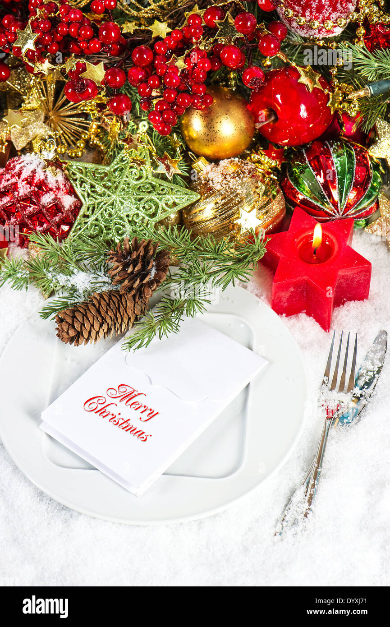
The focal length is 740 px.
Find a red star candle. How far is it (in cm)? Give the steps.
Position in the image: (316, 268)
Endpoints: (296, 209), (328, 329)
Apparent size = sqrt((328 - 296)^2 + (329 - 209)^2) = 124 px
Actual size ≈ 11.0 cm
Depth = focal length * actual size / apparent size = 740 * 11.0 / 124 = 65.6 cm
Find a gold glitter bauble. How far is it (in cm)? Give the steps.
Position in the image: (234, 201)
Endpoints: (185, 207), (284, 201)
Apparent size = sqrt((284 - 185)^2 + (207 - 201)^2) = 99 px
Actual size ≈ 9.0 cm
Depth = focal length * actual size / apparent size = 740 * 9.0 / 99 = 67.3 cm
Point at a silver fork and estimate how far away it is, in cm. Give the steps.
Position in the image: (330, 421)
Endpoints: (279, 532), (348, 333)
Apparent size = sqrt((348 - 279)^2 + (532 - 333)^2) = 211 px
Actual size ≈ 16.6 cm
Depth = focal length * actual size / apparent size = 740 * 16.6 / 211 = 58.2 cm
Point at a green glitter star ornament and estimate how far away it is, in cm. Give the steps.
Position in the image: (123, 196)
Endpoints: (81, 200), (198, 194)
Apparent size = sqrt((198 - 81)^2 + (200 - 194)^2) = 117 px
Actual size ≈ 10.6 cm
Depth = focal length * actual size / apparent size = 740 * 10.6 / 117 = 67.0 cm
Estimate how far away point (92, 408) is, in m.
0.588
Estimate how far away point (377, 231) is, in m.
0.710
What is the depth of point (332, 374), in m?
0.620
